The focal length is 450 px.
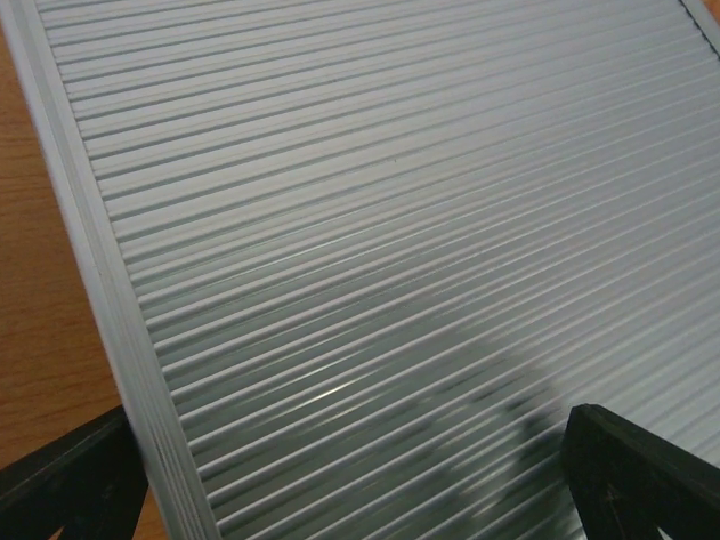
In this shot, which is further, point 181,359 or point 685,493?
point 181,359

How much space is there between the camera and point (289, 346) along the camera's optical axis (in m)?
0.089

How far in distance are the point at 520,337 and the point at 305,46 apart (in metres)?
0.086

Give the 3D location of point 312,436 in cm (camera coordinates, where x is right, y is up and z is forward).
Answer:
(-0.9, -3.2, 8.5)

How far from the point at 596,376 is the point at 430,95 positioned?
0.258ft

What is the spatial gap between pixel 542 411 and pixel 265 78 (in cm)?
9.8

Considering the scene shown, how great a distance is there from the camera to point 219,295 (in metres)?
0.089

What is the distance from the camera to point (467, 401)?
0.305ft

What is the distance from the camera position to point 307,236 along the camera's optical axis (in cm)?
9.5

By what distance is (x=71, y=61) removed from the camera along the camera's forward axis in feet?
0.311

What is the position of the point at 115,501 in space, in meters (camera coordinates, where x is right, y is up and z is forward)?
(-0.046, -0.043, 0.082)

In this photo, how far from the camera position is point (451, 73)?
118mm

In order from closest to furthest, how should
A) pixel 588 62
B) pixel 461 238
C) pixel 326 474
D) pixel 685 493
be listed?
pixel 685 493, pixel 326 474, pixel 461 238, pixel 588 62

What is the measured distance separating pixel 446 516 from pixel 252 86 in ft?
0.334

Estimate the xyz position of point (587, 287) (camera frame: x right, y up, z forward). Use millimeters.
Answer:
(55, -4, 108)

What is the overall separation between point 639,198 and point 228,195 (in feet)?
0.349

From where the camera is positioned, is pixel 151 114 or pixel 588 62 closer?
pixel 151 114

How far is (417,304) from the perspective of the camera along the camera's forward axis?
9.7 centimetres

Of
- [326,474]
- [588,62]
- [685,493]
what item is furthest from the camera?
[588,62]

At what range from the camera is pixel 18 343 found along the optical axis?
0.131m

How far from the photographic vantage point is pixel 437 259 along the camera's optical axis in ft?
0.330
